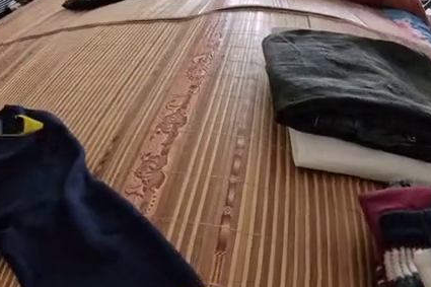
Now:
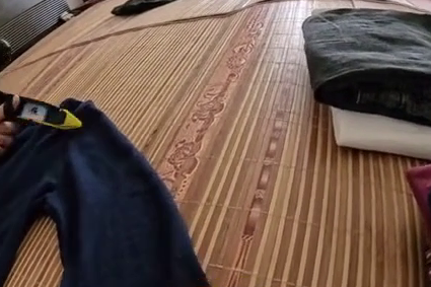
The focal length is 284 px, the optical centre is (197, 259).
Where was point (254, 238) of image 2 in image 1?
[226, 254]
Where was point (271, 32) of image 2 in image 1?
[229, 44]
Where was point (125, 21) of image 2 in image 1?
[77, 17]
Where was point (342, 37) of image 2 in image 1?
[303, 60]
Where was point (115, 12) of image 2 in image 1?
[66, 6]
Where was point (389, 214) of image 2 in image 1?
[342, 230]
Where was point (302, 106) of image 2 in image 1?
[262, 124]
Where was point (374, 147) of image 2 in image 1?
[328, 168]
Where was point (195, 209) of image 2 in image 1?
[166, 226]
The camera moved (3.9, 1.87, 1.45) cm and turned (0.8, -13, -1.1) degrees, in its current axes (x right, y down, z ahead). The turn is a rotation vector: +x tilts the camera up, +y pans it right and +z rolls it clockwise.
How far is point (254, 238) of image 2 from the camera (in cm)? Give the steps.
In image 1: (226, 254)
Lens distortion: small
With the camera's turn undone = (226, 254) rotated by (-0.8, 13, 1.1) degrees = (294, 259)
Parallax in x = 294 - 254 = 40 px
Pixels from centre = 294 - 197 = 97 px
Depth = (focal length * move right - pixels from centre * move ahead) / parallax = (284 * 3.9 - 97 * 1.45) / 40 = (1107.6 - 140.65) / 40 = 966.95 / 40 = 24.2 cm
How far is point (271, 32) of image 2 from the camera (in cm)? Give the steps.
In image 1: (229, 44)
Lens distortion: too large to triangulate
Depth by eye: about 46.8 cm
